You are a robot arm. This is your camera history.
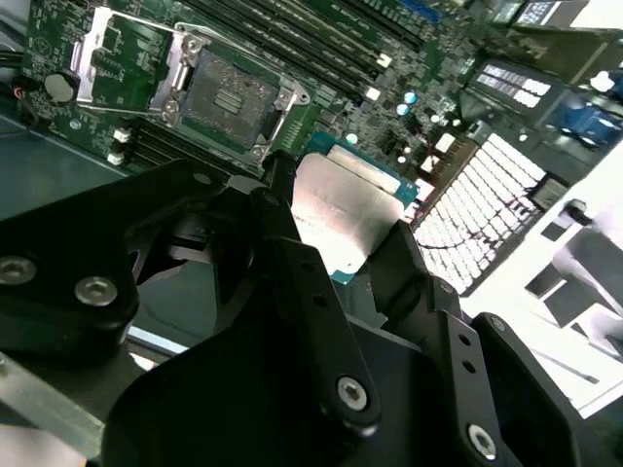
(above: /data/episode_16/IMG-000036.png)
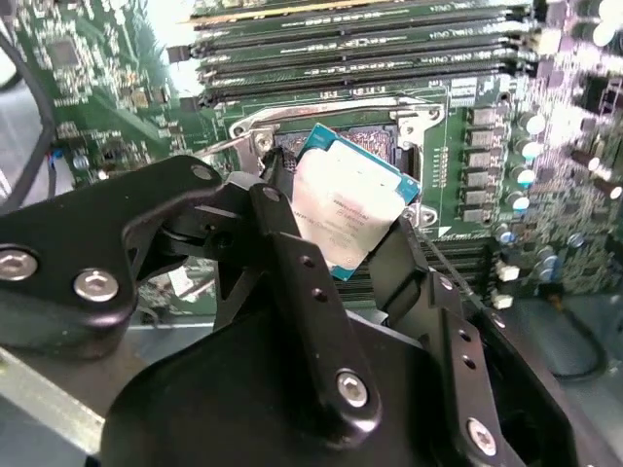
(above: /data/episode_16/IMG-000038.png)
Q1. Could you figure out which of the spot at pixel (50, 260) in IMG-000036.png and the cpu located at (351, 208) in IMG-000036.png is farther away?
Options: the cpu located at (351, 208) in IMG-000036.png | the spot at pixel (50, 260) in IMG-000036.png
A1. the cpu located at (351, 208) in IMG-000036.png

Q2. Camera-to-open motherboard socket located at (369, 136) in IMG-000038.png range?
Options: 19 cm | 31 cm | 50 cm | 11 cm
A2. 19 cm

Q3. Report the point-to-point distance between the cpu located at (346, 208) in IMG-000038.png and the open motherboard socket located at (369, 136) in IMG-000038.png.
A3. 5 cm.

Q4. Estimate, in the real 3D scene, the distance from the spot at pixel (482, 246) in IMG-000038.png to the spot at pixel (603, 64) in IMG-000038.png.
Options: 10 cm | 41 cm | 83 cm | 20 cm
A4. 10 cm

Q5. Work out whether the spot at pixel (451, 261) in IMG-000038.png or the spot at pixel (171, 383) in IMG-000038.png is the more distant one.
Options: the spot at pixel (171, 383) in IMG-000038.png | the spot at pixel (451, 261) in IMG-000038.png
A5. the spot at pixel (451, 261) in IMG-000038.png

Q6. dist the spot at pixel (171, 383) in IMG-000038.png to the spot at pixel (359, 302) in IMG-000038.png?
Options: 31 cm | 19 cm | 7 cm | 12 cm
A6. 19 cm

